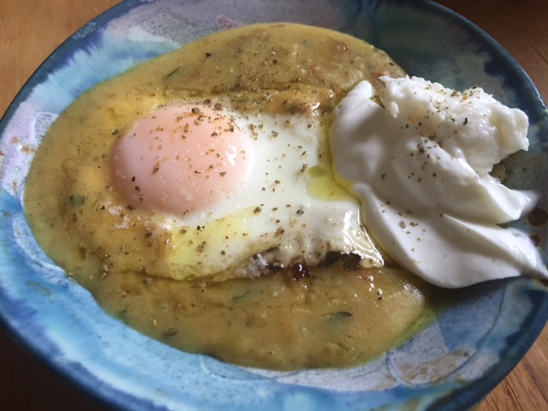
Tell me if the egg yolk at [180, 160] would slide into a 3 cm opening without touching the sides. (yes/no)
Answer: no
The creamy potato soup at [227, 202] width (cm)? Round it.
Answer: 13 cm
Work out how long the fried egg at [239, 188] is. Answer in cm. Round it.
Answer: 9 cm
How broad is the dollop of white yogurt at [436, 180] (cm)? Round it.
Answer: 6 cm
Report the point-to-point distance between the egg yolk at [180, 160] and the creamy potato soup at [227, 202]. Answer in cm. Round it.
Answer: 2 cm
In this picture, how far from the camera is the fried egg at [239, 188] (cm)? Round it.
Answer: 24 cm
